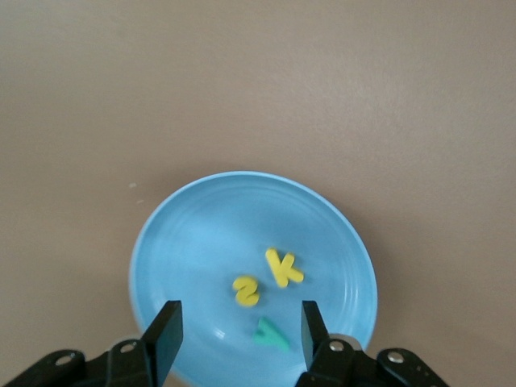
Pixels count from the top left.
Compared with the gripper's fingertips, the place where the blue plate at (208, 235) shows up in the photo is higher.
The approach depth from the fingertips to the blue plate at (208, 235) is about 10 cm.
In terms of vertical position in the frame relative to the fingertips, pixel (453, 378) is further down.
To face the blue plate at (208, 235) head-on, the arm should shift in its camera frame up.
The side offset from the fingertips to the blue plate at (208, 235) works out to 3 cm left.
